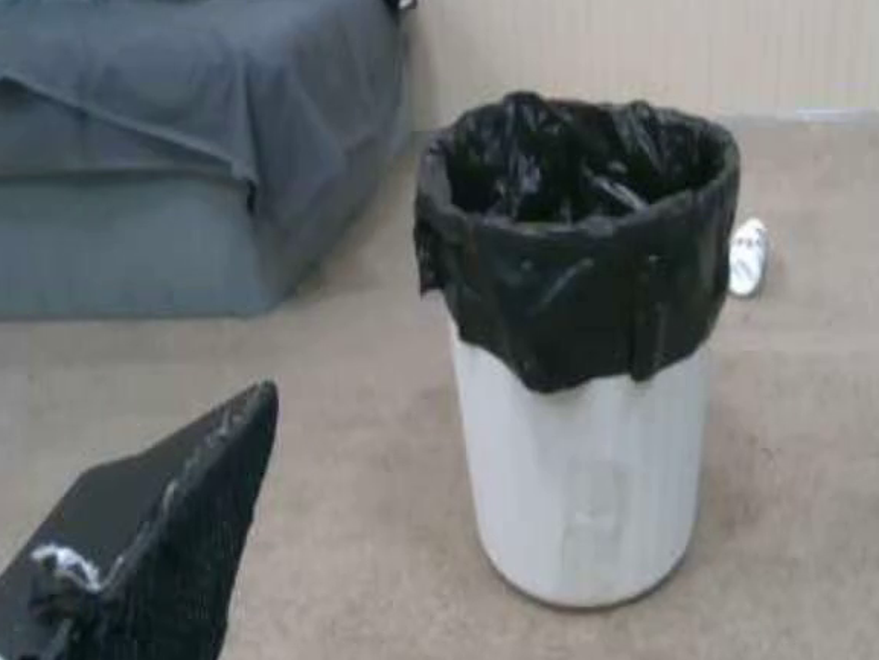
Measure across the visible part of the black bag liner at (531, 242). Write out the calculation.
Actual size ≈ 22.4 cm
Edge pixels: (415, 233), (728, 258)
Size in the image = sqrt((728 - 415)^2 + (258 - 233)^2) = 314 px
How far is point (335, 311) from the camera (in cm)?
106.3
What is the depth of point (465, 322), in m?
0.54
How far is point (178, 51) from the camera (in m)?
0.94
